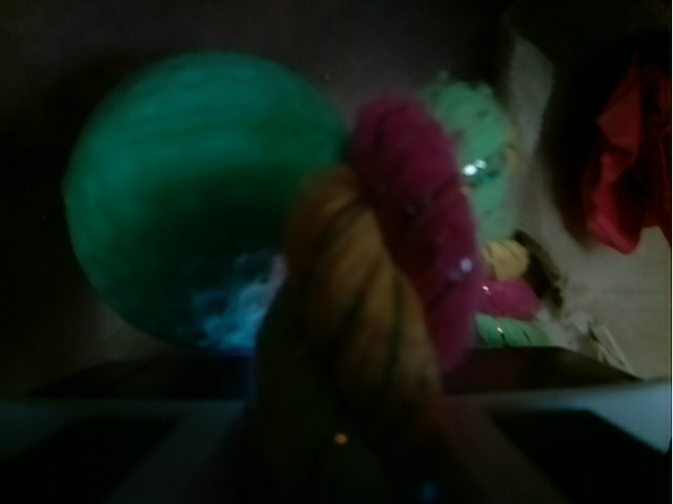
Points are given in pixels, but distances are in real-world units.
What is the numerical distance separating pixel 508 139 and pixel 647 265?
67 millimetres

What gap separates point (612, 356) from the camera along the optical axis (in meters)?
0.080

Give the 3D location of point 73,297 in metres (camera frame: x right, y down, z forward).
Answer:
(-0.050, 0.008, 0.068)

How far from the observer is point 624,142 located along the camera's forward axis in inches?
2.27

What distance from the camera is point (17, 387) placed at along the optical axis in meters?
0.067

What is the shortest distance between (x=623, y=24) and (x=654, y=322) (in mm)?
76

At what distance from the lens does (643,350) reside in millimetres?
83

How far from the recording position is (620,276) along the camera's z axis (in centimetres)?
8.5

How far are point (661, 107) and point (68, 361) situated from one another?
12.4 centimetres

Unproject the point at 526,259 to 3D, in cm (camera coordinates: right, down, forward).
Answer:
(4.7, 0.1, 7.7)

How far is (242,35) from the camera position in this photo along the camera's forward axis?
6.6cm

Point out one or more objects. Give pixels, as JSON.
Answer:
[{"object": "multicolored rope", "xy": [368, 316]}]

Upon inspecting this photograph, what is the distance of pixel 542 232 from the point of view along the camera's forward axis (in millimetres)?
76

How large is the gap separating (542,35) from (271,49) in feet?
0.199

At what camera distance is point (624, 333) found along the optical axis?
0.083 meters
